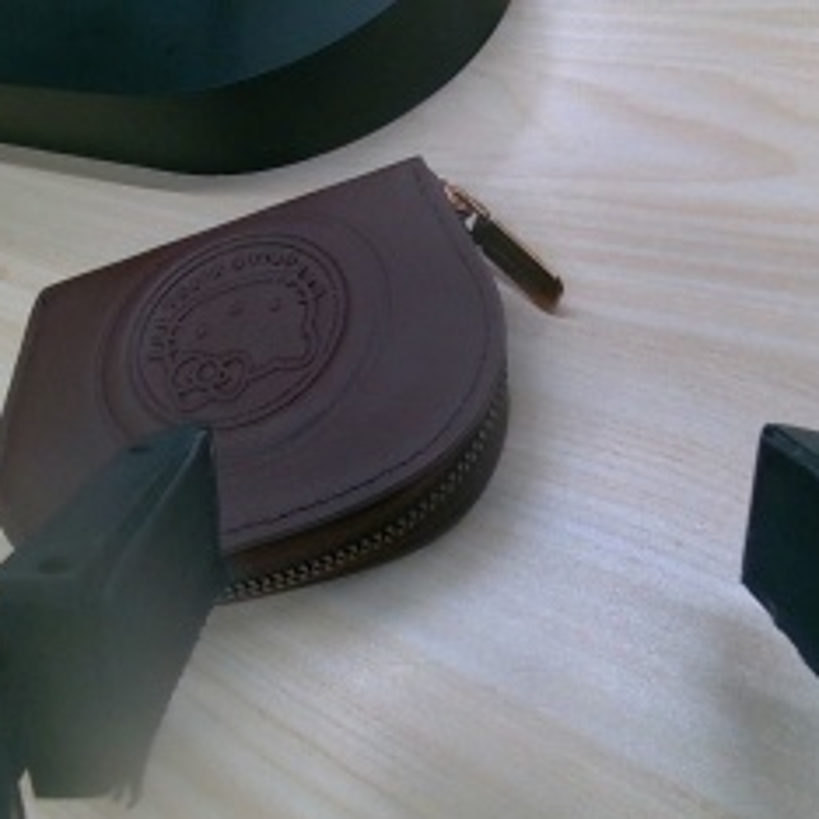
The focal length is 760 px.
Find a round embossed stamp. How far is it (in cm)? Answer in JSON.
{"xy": [239, 327], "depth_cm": 15.7}
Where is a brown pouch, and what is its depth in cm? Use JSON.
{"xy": [299, 330], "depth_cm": 15.2}
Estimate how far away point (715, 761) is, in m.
0.12
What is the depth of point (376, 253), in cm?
15.8
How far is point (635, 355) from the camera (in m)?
0.16
